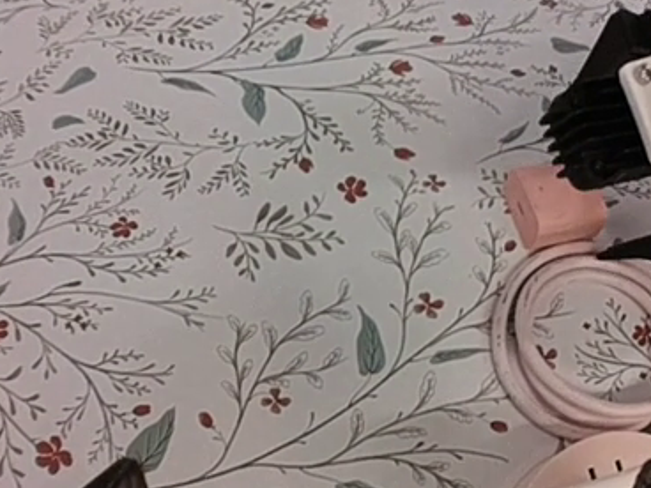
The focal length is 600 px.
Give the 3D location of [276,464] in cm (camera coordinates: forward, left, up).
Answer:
(25.4, 2.3, -9.7)

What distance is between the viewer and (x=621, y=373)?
269 mm

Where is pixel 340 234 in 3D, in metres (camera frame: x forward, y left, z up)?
(0.315, -0.008, 0.005)

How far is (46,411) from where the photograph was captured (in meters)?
0.264

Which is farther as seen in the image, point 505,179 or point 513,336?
point 505,179

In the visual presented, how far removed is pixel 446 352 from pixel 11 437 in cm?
21.4

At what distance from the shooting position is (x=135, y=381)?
0.898 feet

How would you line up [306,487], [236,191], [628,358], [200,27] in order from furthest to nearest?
[200,27]
[236,191]
[628,358]
[306,487]

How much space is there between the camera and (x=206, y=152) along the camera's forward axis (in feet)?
1.135

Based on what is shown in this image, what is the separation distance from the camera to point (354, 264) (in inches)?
12.05

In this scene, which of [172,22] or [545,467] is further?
[172,22]

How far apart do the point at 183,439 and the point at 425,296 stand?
0.135 metres

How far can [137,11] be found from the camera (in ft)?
1.380

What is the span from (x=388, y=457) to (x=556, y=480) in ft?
0.241

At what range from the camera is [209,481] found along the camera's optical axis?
0.818ft

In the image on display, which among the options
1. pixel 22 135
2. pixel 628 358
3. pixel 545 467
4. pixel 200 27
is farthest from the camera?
pixel 200 27

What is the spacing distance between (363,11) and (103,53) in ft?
0.624

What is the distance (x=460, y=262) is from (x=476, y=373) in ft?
0.200

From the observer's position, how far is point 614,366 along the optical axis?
0.889ft

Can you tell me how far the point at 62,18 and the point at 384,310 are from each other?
337mm

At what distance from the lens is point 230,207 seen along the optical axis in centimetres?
32.5

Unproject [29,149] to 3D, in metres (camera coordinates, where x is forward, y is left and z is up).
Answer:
(0.350, 0.189, 0.056)
